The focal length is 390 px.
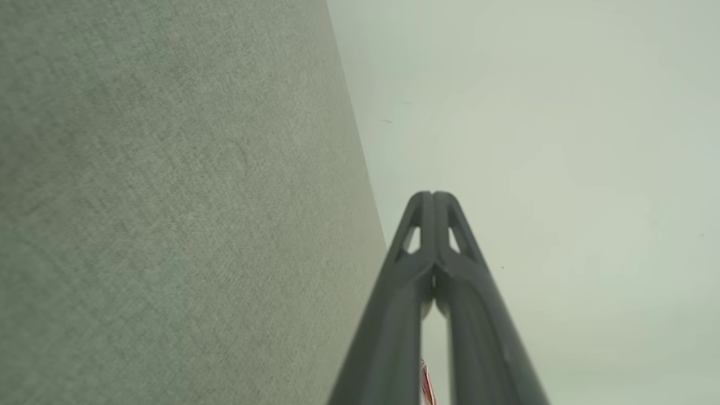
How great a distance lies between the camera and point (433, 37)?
55.5 cm

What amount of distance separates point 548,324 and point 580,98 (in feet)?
1.556

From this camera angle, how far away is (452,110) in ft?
2.011

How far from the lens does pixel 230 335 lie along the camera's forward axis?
0.218 m

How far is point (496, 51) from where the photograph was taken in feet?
1.800

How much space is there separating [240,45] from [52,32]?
109 mm

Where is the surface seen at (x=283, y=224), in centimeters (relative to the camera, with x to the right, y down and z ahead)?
(-5.1, 1.5, 27.3)

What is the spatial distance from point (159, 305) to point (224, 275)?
0.133 ft

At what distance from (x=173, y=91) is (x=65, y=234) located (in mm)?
75

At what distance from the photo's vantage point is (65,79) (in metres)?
0.141

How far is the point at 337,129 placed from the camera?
1.342ft

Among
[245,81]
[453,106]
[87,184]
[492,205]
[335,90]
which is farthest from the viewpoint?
[492,205]

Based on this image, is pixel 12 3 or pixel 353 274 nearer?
pixel 12 3

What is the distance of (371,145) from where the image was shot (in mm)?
674

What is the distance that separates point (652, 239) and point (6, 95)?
801 mm

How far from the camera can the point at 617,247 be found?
650 millimetres

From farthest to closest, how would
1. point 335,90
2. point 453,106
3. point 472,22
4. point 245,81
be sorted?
1. point 453,106
2. point 472,22
3. point 335,90
4. point 245,81

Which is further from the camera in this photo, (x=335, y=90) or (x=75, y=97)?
(x=335, y=90)

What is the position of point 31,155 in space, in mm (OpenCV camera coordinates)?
(-103, -15, 132)

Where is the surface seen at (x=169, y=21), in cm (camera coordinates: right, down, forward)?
(-8.5, -8.2, 18.1)

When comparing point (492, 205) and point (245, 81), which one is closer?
point (245, 81)

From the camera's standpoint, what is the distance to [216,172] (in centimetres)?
20.9

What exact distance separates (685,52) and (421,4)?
38.8 centimetres
